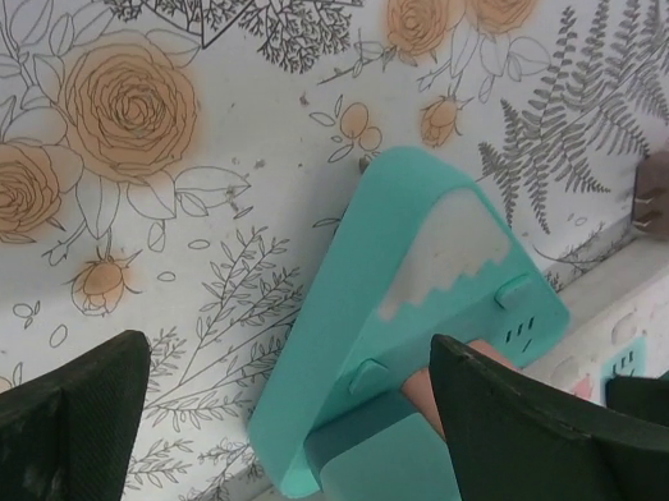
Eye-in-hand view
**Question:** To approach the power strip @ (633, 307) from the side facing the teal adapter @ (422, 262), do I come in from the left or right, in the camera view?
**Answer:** left

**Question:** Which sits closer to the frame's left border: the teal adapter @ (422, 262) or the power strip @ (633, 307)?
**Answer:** the teal adapter

